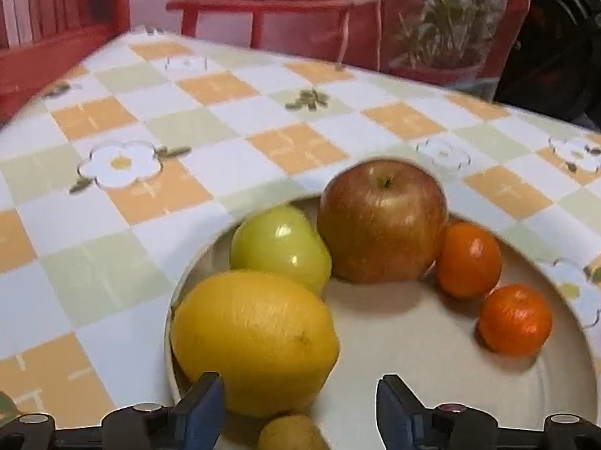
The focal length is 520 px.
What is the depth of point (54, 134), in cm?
34.3
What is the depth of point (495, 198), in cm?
35.1
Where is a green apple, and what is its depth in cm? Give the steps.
Pixel: (275, 240)
Opposite edges: (237, 229), (330, 257)
Apparent span = sqrt((330 - 237)^2 + (257 - 229)^2) = 97 px
Real span: about 4.4 cm
Distance = focal length * real span / apparent span = 520 * 4.4 / 97 = 23.6 cm
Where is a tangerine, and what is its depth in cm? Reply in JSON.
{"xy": [468, 268], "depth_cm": 24.8}
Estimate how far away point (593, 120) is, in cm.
126.3
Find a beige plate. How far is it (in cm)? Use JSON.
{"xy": [395, 327], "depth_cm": 24.7}
